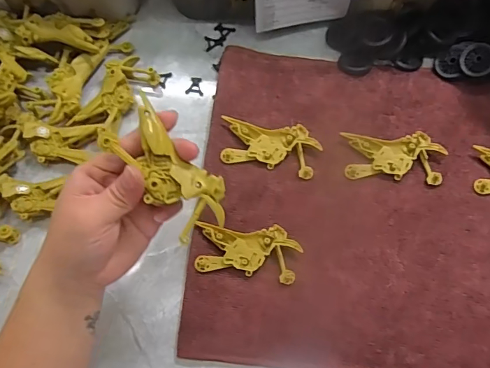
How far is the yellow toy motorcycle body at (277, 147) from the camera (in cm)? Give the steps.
Edge pixels: (224, 124), (320, 144)
Actual size ~ 10.4 cm
Size in pixels = sqrt((320 - 224)**2 + (144 - 124)**2) = 98 px
Focal length ~ 410 px
Depth = focal length * actual size / size in pixels = 410 * 10.4 / 98 = 43.5 cm
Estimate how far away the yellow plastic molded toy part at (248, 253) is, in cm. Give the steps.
Edge pixels: (202, 235), (302, 250)
Actual size ~ 10.1 cm
Size in pixels = sqrt((302 - 202)**2 + (250 - 235)**2) = 101 px
Depth = focal length * actual size / size in pixels = 410 * 10.1 / 101 = 41.0 cm
